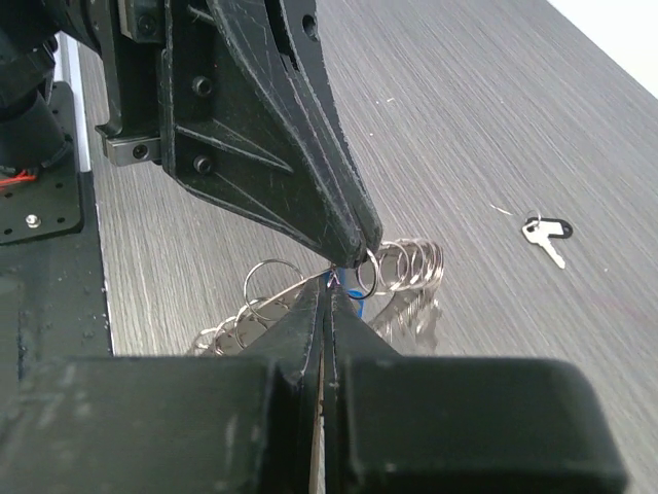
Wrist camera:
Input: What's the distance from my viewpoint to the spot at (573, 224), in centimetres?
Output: Looks like 40.9 centimetres.
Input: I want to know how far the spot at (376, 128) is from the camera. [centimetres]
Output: It's roughly 45.3 centimetres from the lens.
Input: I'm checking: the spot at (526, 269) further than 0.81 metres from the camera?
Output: No
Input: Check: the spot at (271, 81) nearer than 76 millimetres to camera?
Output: No
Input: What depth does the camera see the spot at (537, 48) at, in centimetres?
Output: I'd estimate 57.6 centimetres.
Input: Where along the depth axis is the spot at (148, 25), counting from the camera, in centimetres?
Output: I'd estimate 12.7 centimetres.
